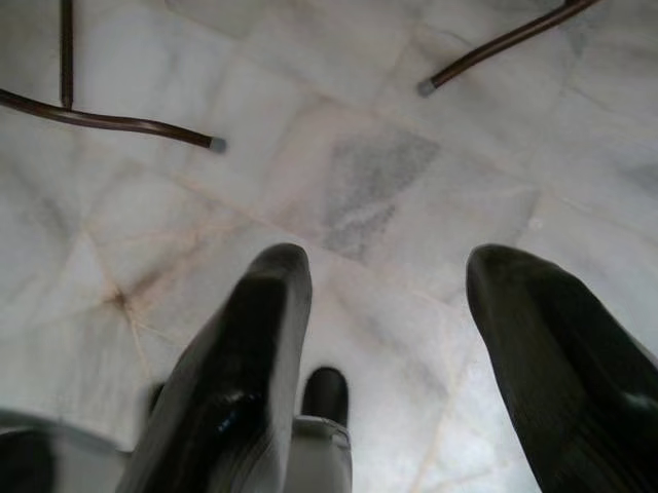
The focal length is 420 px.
[request] The spot at pixel (647, 227) or the spot at pixel (134, 34): which one is farther away from the camera? Use a full sentence.
[reply] Of the spot at pixel (647, 227) and the spot at pixel (134, 34), the one sitting further away is the spot at pixel (134, 34).
[request] More than 400 mm between the camera and the spot at pixel (53, 242)? Yes or no?
[reply] Yes.
[request] Would you say the spot at pixel (369, 433) sits under 300 mm away from the camera? Yes or no?
[reply] No.
[request] Tell me the distance from the viewpoint to the spot at pixel (473, 174). [millimetres] Use a full sentence.
[reply] The spot at pixel (473, 174) appears at a camera distance of 671 mm.
[request] Could you estimate how far the spot at pixel (88, 394) is from the camera (millimetres)? Use a full sentence.
[reply] From the lens, the spot at pixel (88, 394) is about 650 mm away.
